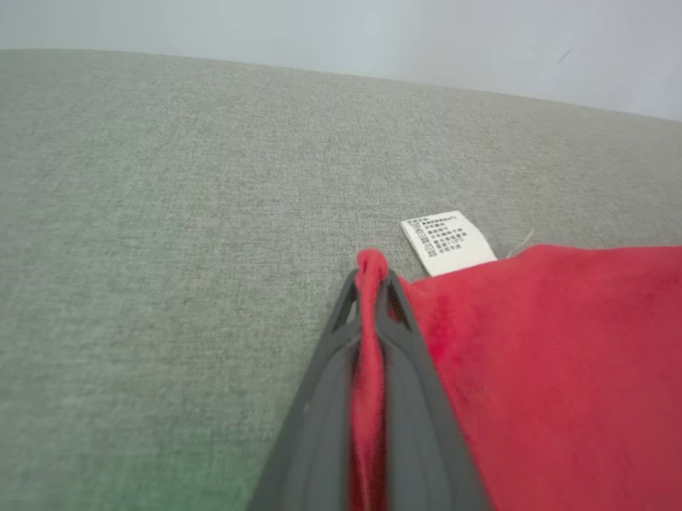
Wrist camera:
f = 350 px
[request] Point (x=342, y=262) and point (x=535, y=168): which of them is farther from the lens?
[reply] Point (x=535, y=168)
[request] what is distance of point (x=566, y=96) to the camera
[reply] ~427 mm
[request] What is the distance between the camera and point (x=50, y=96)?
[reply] ~180 mm
